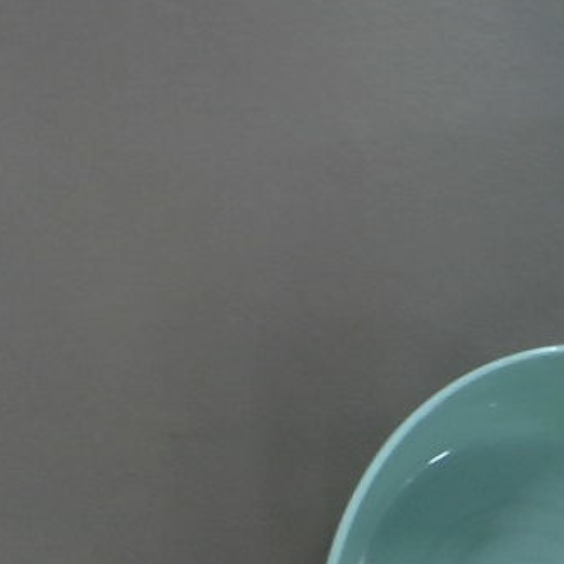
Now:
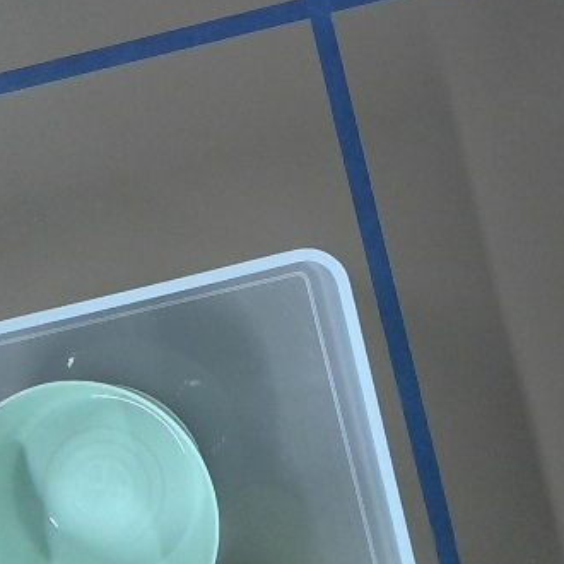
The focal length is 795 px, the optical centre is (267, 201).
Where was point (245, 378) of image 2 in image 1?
out of view
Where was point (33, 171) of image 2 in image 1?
out of view
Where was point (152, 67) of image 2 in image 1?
out of view
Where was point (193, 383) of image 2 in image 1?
out of view
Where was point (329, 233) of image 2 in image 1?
out of view
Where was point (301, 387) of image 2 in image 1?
out of view
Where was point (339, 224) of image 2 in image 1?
out of view
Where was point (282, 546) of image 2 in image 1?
out of view
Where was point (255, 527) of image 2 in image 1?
out of view
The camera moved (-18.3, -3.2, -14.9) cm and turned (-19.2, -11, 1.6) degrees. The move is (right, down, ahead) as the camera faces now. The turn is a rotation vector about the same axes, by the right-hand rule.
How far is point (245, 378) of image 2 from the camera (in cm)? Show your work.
Same point in image 1: out of view, so can't triangulate
Depth ≈ 36.7 cm
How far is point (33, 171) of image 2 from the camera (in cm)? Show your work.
Same point in image 1: out of view, so can't triangulate
Depth ≈ 37.3 cm
